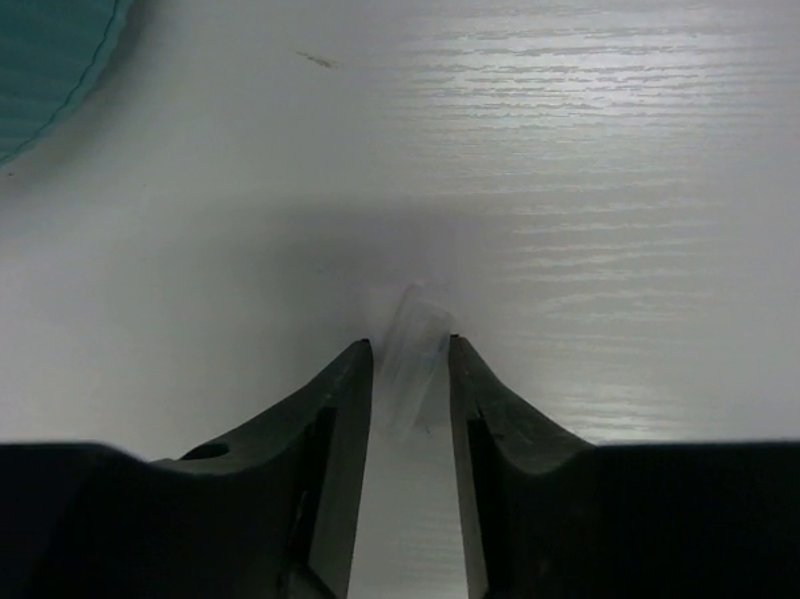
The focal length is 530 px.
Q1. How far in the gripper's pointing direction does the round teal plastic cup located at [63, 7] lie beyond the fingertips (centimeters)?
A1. About 2.4 centimeters

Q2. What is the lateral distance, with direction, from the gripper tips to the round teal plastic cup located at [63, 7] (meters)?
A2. Left by 0.065 meters

